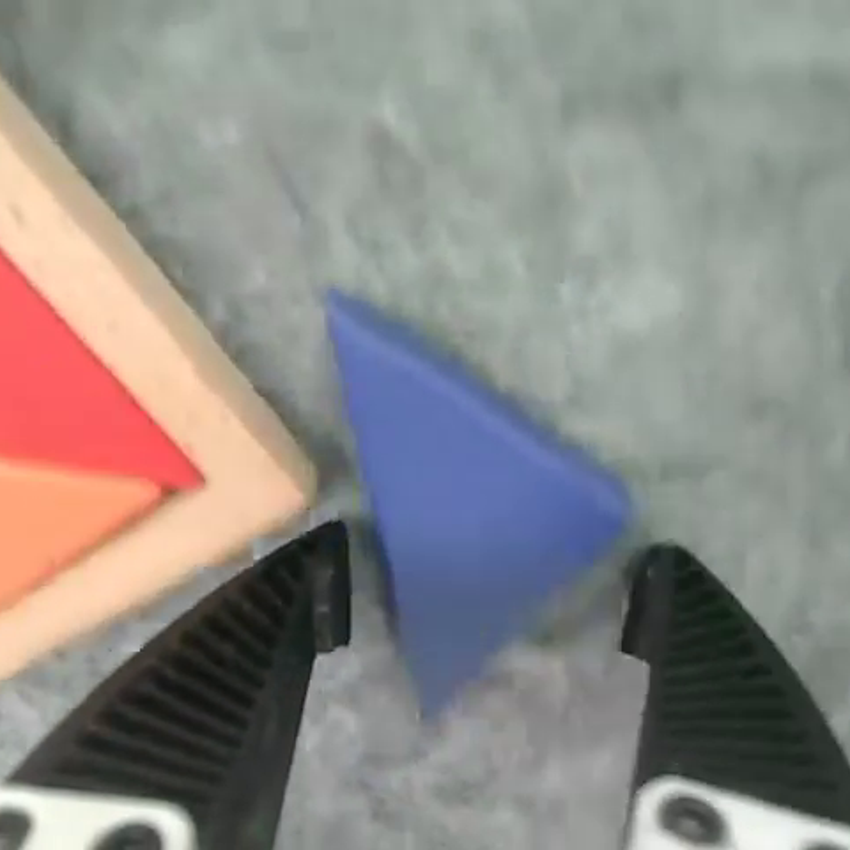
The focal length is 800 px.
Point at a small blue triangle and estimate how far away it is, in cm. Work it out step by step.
Location: (494, 512)
Edges: (372, 506), (588, 458)
Apparent size = sqrt((588 - 372)^2 + (506 - 458)^2) = 221 px
Real size: about 3.3 cm
Distance from the camera = focal length * real size / apparent size = 800 * 3.3 / 221 = 11.9 cm
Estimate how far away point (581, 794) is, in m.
0.15
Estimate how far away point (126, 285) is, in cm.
10.1
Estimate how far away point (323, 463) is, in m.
0.12
